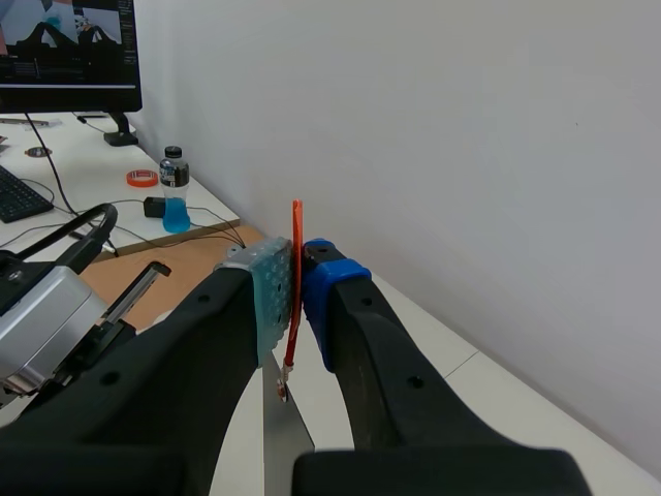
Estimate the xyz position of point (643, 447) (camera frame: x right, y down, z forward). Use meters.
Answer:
(0.431, 0.284, 0.558)

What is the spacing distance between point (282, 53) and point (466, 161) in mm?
492

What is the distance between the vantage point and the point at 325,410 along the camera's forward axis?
1.490 ft

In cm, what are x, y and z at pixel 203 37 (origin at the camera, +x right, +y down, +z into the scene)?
(-35.8, -56.3, 108.3)

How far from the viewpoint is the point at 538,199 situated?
0.574 metres

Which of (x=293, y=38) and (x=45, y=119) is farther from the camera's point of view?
(x=45, y=119)

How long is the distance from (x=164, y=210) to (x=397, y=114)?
2.262ft

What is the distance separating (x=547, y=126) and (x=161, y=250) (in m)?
0.872

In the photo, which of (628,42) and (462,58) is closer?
(628,42)

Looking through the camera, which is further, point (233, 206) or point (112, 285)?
point (233, 206)

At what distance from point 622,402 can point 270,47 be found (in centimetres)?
92.8

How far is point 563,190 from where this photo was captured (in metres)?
0.546

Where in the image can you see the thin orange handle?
(295,259)

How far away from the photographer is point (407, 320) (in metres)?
0.605

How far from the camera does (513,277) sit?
2.073ft

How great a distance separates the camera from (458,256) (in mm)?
697

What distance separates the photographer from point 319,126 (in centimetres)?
85.5

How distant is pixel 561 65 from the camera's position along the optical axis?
50.7cm
